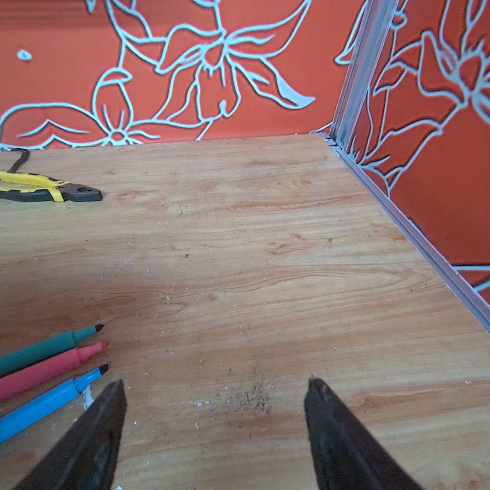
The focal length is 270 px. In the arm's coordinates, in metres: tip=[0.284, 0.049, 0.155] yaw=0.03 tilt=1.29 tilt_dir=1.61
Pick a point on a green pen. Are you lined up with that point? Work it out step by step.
Green pen: pixel (11, 363)
Going straight down, the gripper lands at: (219, 475)
Offset right in the picture ~ -0.176 m
Offset up in the picture ~ 0.069 m
Picture right, in the arm's axes = (cos(yaw), sin(yaw)) = (cos(0.03), sin(0.03)) = (1.000, 0.030)
Picture up, in the arm's axes = (-sin(yaw), cos(yaw)) = (-0.030, 1.000)
Move = offset right * picture right + offset up * picture up = -0.176 * (1.000, 0.030) + 0.069 * (-0.030, 1.000) = (-0.178, 0.064) m
Target = tip + move = (0.284, 0.049) + (-0.178, 0.064) = (0.106, 0.113) m
Distance to move = sqrt((-0.178)**2 + 0.064**2) = 0.189 m
Lined up (within 0.02 m)? 0.189 >= 0.02, so no
